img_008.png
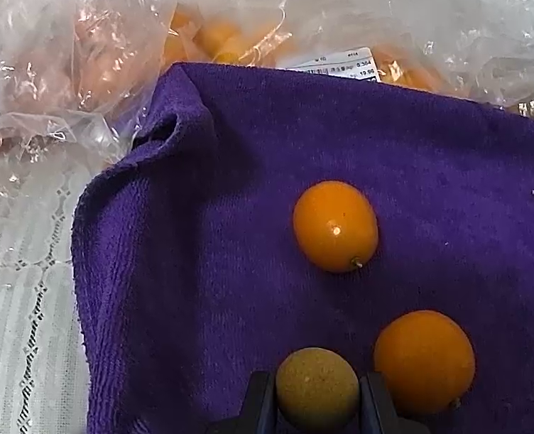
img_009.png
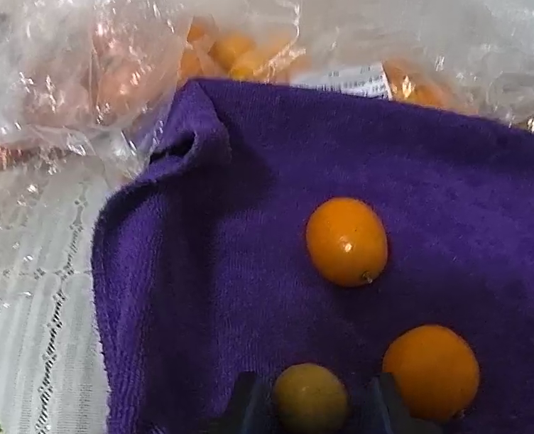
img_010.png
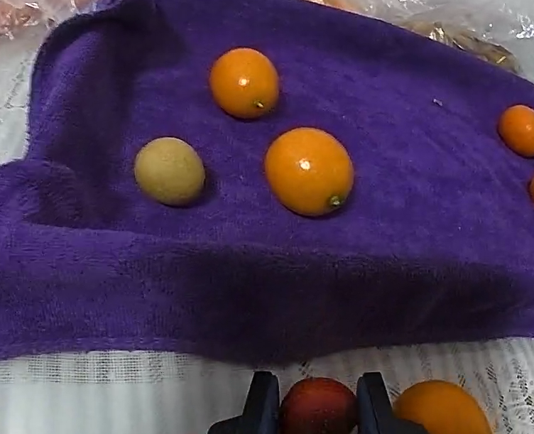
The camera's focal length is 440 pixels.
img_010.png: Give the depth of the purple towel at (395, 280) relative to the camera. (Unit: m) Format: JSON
{"result_m": 0.123}
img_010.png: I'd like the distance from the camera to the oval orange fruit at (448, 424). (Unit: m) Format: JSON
{"result_m": 0.103}
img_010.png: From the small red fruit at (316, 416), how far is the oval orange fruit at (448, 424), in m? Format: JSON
{"result_m": 0.037}
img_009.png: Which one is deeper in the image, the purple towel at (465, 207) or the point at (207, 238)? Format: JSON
{"result": "purple towel at (465, 207)"}
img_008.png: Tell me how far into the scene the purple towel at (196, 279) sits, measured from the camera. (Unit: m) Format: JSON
{"result_m": 0.160}
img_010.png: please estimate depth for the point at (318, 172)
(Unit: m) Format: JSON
{"result_m": 0.157}
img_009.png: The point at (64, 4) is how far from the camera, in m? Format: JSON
{"result_m": 0.194}
